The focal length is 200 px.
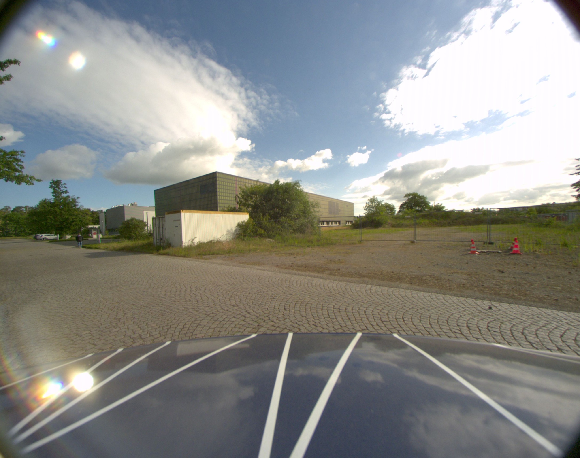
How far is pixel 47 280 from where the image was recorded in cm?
736

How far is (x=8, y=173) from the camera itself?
9.26 m

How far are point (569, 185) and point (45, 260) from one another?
110m

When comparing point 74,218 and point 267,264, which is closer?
point 267,264

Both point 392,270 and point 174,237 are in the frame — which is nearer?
point 392,270

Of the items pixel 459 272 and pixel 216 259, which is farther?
pixel 216 259

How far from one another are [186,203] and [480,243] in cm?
4041

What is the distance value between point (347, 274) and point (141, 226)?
1114 inches

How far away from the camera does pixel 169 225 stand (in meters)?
14.7

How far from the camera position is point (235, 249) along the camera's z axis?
42.4ft

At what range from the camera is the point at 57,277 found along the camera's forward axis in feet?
25.5

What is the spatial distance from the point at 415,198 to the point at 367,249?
265 ft

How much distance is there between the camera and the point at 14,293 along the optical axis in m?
5.93

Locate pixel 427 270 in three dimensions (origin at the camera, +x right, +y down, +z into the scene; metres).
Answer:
(4.55, 1.32, 6.79)

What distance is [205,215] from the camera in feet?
49.8

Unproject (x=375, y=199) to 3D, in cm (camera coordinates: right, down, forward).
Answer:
(2064, -779, 4993)

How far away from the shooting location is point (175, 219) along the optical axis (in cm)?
1417

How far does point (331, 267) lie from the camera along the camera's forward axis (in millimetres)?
7908

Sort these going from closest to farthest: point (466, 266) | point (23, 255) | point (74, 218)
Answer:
1. point (466, 266)
2. point (23, 255)
3. point (74, 218)

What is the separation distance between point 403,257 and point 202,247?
11.2 m

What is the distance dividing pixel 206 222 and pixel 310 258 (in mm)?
9178

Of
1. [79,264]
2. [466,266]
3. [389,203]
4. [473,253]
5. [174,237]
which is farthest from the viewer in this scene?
[389,203]

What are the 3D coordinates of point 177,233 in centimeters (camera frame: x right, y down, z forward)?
(-782, 15, 1400)
